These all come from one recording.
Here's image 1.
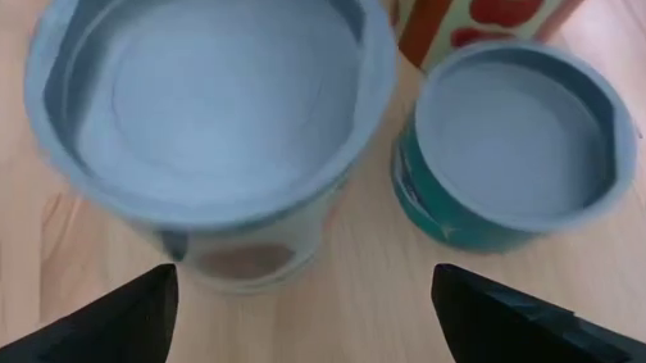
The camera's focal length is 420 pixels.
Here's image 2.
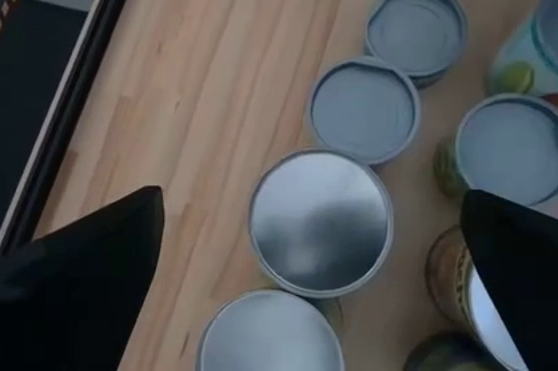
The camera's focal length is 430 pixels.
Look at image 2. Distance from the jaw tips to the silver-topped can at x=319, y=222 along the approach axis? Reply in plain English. 7.9 cm or so.
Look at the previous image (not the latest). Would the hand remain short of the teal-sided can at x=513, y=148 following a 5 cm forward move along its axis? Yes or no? no
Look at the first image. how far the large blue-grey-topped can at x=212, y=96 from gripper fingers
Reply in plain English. The large blue-grey-topped can at x=212, y=96 is 5.5 cm away.
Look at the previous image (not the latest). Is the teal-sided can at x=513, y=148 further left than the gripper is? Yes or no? no
